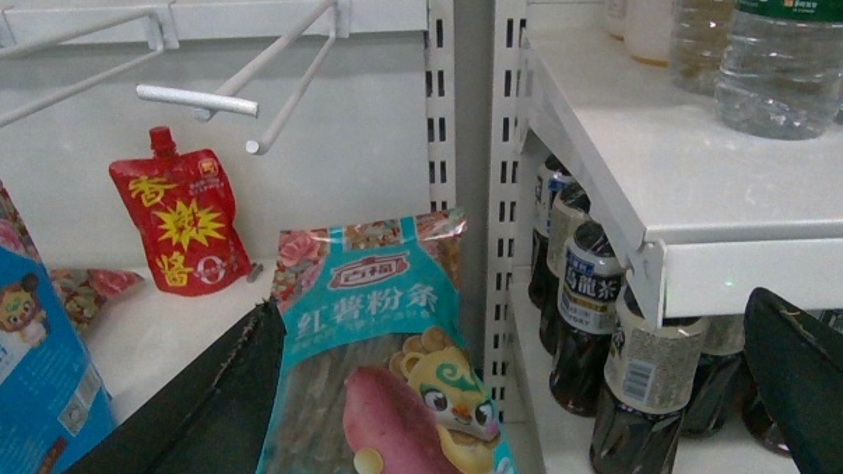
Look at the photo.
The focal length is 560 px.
<question>Work out how far left or right the teal snack bag at (383, 434) is from the claw. (Unit: metres)</question>
<answer>left 0.058</answer>
<question>How far forward must the end effector still travel before its fingertips draw even with the teal snack bag at (383, 434) (metres)? Leave out the unit.</question>
<answer>0.162</answer>
<question>image from the wrist: is it up or down to get on the teal snack bag at (383, 434)</question>
<answer>down</answer>
